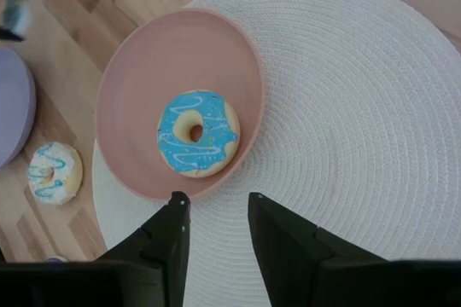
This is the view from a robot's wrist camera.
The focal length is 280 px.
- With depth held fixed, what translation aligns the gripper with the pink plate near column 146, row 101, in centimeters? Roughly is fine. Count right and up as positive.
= -6, 0
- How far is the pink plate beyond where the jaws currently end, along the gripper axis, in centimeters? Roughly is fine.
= 22
